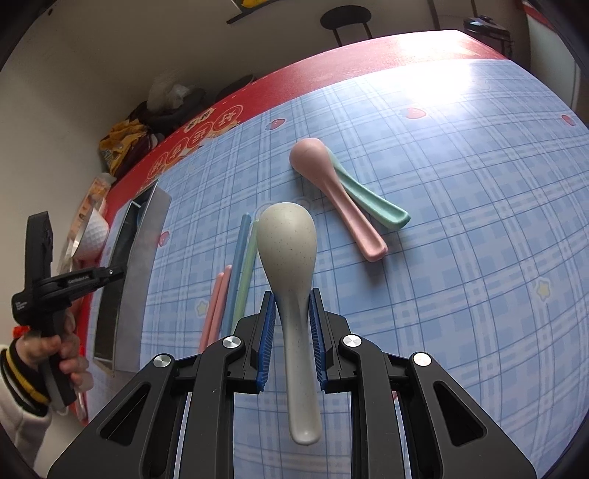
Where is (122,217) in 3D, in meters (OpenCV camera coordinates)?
(-0.403, -0.065, 0.434)

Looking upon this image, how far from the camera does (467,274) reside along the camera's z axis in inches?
4.47

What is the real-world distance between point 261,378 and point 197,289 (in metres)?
0.167

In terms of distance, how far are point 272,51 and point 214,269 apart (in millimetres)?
1151

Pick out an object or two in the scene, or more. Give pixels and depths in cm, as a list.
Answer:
- beige speckled spoon [289, 251]: 12.1 cm
- teal spoon [372, 203]: 16.0 cm
- pink spoon [331, 192]: 17.6 cm
- green chopstick [246, 273]: 18.7 cm

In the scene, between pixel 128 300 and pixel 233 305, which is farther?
pixel 128 300

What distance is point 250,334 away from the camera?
0.282 ft

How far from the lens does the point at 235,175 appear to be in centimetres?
26.6

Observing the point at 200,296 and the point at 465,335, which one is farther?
the point at 200,296

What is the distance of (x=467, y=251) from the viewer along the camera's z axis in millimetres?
119

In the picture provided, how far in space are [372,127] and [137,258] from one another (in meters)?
0.318

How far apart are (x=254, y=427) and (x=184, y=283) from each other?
0.160 m

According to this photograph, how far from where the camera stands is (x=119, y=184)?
2.006ft

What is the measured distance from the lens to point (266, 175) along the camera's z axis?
238 millimetres

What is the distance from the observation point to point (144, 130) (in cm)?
78.4

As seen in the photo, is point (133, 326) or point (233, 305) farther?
point (133, 326)

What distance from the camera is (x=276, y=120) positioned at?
287 mm

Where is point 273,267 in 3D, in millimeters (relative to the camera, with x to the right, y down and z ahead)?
(-9, 12, 122)
